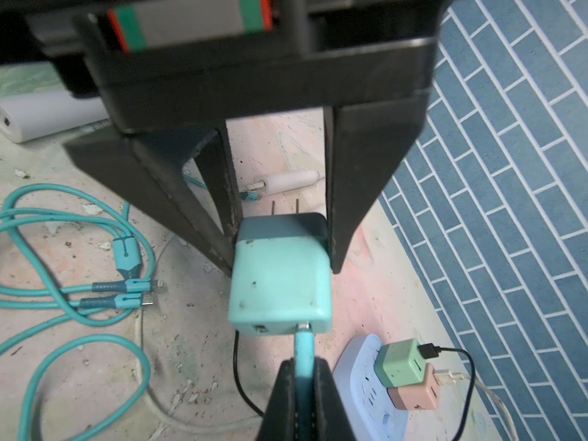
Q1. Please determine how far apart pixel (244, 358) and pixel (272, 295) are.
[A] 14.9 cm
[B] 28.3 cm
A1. A

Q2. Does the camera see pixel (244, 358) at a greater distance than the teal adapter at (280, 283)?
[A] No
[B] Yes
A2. B

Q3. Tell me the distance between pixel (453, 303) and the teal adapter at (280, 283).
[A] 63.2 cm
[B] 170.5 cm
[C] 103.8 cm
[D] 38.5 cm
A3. A

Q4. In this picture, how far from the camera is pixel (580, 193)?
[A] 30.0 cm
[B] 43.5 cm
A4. B

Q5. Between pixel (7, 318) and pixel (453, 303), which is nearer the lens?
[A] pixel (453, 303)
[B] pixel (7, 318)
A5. B

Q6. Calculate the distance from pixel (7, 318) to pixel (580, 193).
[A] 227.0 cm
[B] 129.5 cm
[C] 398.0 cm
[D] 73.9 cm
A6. D

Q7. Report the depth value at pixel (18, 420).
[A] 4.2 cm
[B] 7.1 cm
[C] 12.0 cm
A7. C

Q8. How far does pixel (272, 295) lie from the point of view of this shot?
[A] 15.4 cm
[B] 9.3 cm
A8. B

